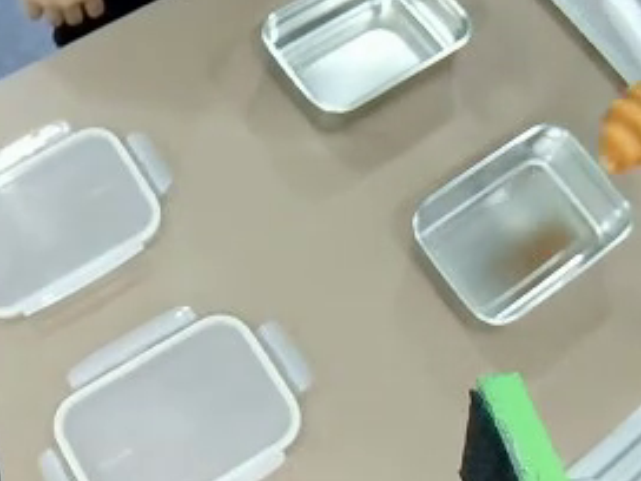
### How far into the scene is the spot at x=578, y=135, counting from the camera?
Roughly 83.2 centimeters.

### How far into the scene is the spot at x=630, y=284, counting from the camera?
Roughly 77.8 centimeters.

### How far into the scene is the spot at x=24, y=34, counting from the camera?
Roughly 184.2 centimeters.

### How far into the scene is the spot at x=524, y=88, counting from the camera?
Roughly 84.5 centimeters.

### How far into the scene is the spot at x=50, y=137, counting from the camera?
Roughly 77.7 centimeters.

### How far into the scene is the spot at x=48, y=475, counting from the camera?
Roughly 67.1 centimeters.

